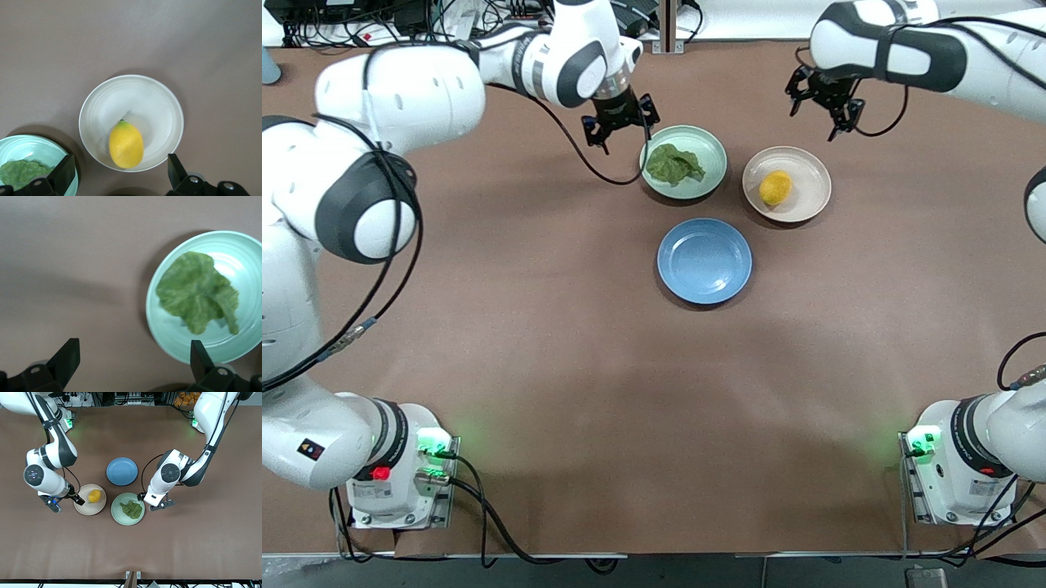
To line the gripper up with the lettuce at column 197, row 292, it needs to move 7.8 cm to the right.
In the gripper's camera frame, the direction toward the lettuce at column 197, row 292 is up.
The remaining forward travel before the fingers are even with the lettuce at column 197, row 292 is 9.3 cm.
